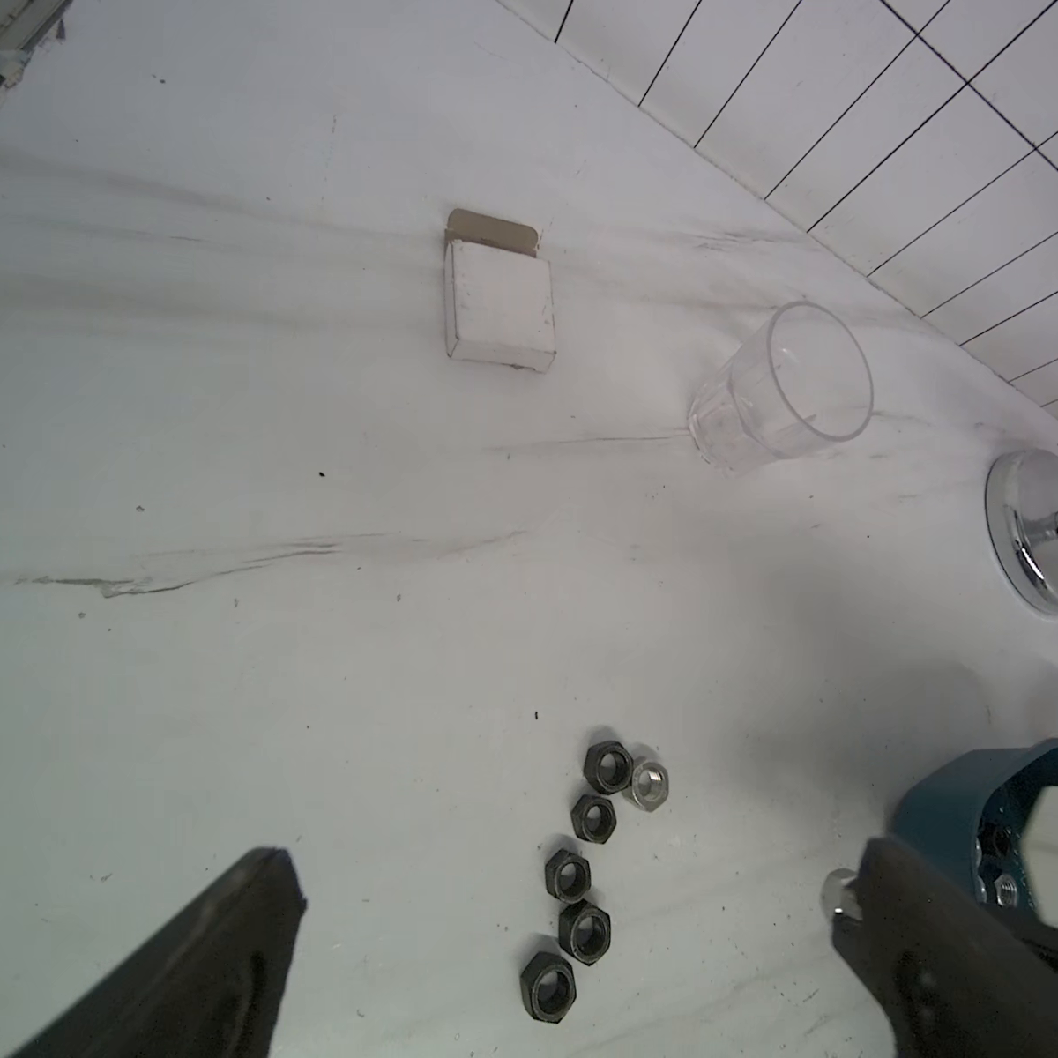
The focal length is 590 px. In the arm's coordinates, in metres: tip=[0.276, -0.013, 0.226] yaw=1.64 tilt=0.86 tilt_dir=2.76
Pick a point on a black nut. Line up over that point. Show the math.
Black nut: pixel (545, 979)
Spot straight below the gripper: (352, 767)
Gap right in the image ≈ 0.098 m
Gap up in the image ≈ -0.095 m
Image right, in the arm's axes = (cos(yaw), sin(yaw)) = (cos(1.64), sin(1.64)) = (-0.069, 0.998)
Image up, in the arm's axes = (-sin(yaw), cos(yaw)) = (-0.998, -0.069)
Move = gap right * image right + gap up * image up = 0.098 * (-0.069, 0.998) + (-0.095) * (-0.998, -0.069) = (0.088, 0.104) m
Target = tip + move = (0.276, -0.013) + (0.088, 0.104) = (0.364, 0.091) m
Distance to move = sqrt(0.088^2 + 0.104^2) = 0.136 m
Lined up already (within 0.02 m)? 0.136 >= 0.02, so no
